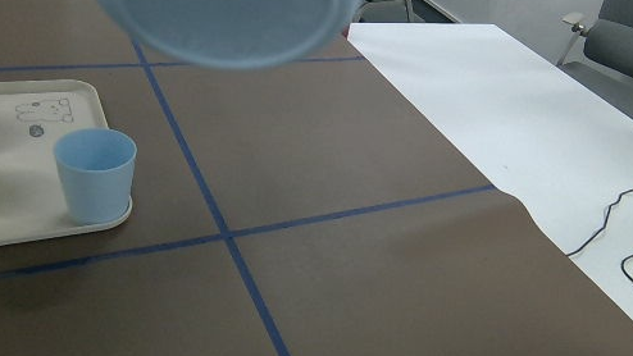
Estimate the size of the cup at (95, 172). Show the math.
Real span ≈ 9.9 cm
Opposite edges: (95, 128), (95, 223)
Span in pixels = 223 − 128 = 95 px
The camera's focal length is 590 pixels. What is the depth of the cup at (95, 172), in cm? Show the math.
Distance from the camera = focal length × real span ÷ span in pixels = 590 × 9.9 ÷ 95 = 61.5 cm
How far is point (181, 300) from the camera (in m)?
0.57
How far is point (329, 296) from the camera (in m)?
0.62
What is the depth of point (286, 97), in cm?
93.5
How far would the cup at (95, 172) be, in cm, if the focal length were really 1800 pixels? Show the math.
Distance from the camera = focal length × real span ÷ span in pixels = 1800 × 9.9 ÷ 95 = 187.6 cm
